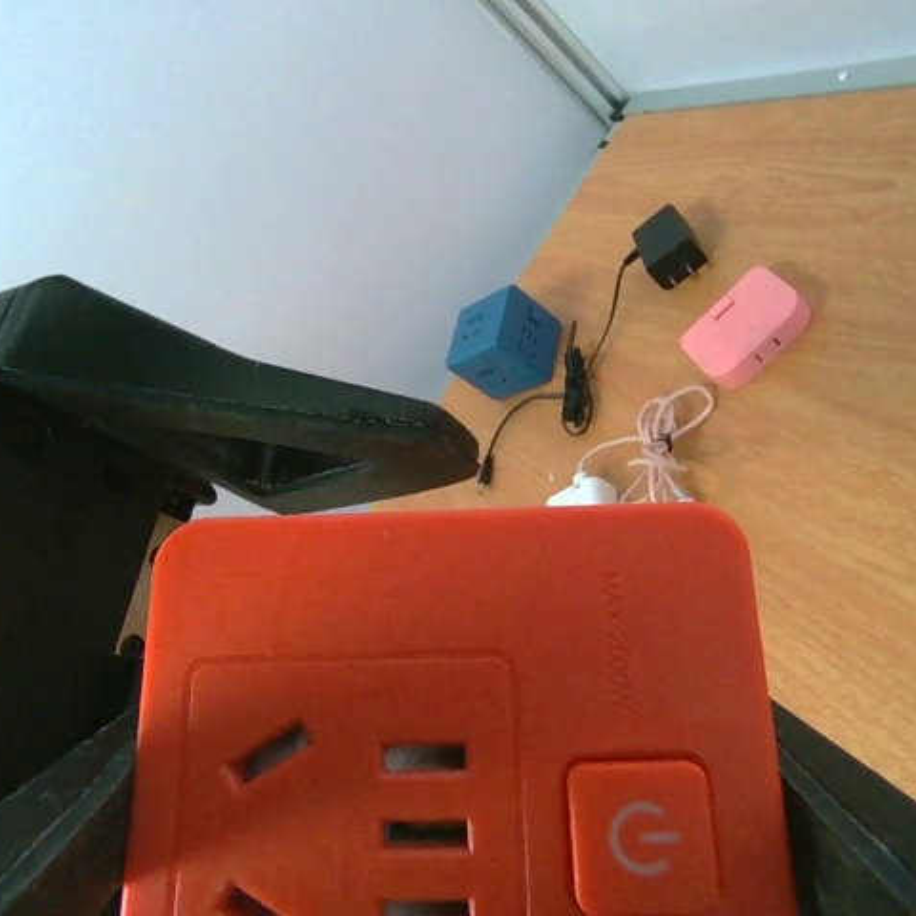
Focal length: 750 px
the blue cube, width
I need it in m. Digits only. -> 0.088
